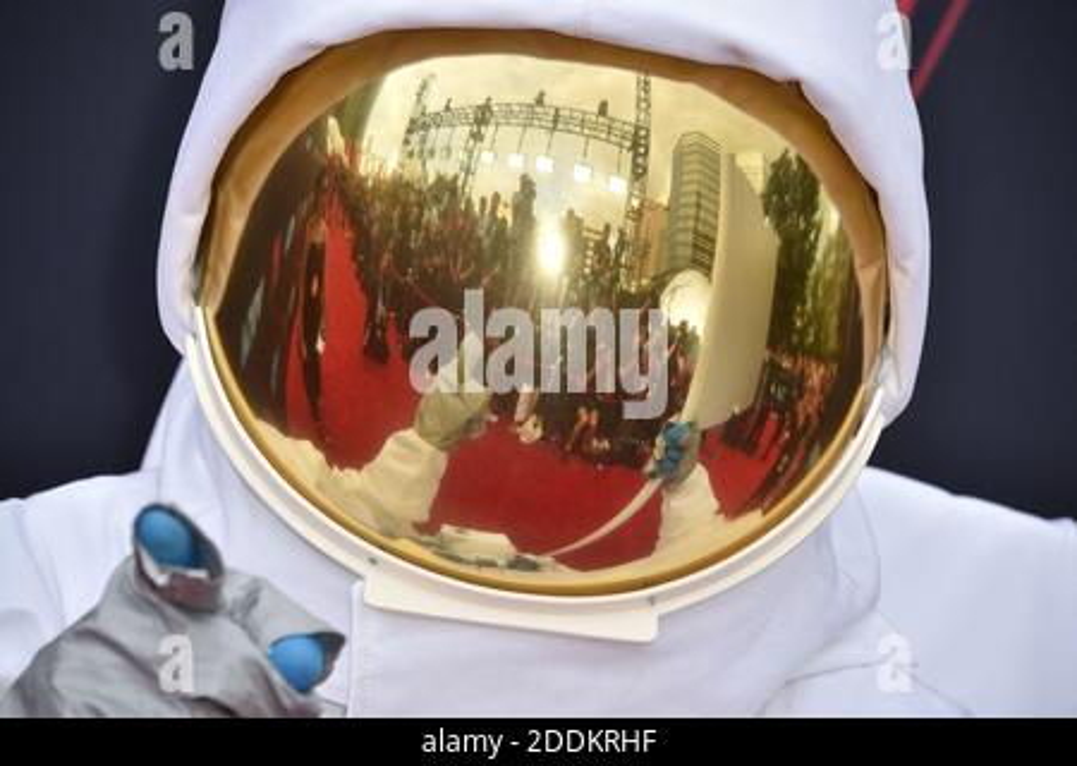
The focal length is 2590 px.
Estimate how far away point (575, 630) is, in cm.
109.7
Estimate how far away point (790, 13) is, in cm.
101.0
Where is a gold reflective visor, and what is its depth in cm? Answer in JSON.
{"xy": [532, 252], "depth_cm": 100.3}
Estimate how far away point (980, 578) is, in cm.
131.3
